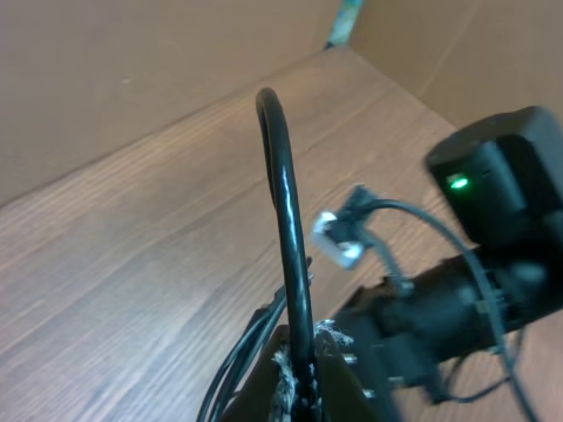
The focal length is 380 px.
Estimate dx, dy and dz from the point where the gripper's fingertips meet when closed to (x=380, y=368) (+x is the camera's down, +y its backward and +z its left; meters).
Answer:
(0.054, -0.113, -0.049)

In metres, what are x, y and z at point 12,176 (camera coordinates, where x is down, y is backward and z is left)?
(-0.042, -0.482, 0.324)

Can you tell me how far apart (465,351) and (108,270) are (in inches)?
16.15

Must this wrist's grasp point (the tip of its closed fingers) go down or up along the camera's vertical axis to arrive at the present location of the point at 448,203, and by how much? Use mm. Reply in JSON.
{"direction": "up", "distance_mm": 39}

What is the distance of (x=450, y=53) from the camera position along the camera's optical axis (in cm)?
74.2

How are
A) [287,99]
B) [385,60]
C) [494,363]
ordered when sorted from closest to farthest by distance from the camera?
1. [494,363]
2. [287,99]
3. [385,60]

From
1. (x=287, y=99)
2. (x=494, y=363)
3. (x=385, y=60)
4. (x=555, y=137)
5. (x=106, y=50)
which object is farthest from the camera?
(x=385, y=60)

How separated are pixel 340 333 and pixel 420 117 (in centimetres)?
69.5

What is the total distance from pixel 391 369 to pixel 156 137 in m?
0.520

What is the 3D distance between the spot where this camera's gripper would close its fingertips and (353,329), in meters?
0.130

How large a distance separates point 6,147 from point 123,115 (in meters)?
0.147

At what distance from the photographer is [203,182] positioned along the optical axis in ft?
1.912

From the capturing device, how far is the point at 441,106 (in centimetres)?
80.8

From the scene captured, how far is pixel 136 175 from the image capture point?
0.566 meters

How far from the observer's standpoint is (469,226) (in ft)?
0.730

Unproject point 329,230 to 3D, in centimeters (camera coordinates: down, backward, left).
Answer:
(1.3, -25.3, -3.2)

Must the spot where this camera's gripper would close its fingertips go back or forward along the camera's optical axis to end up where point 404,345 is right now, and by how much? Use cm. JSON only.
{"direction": "forward", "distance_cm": 11.6}

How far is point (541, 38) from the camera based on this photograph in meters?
0.622

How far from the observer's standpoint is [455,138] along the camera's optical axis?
0.232 meters

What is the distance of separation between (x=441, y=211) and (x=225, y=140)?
394 millimetres

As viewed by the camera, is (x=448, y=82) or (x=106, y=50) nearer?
(x=106, y=50)

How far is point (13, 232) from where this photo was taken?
0.482 meters

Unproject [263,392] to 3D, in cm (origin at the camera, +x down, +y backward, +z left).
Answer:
(3.0, -6.2, 0.3)

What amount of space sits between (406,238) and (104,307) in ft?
1.437

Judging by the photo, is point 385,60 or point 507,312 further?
point 385,60

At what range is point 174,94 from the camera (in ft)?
1.964

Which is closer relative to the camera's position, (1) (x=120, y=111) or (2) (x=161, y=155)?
(1) (x=120, y=111)
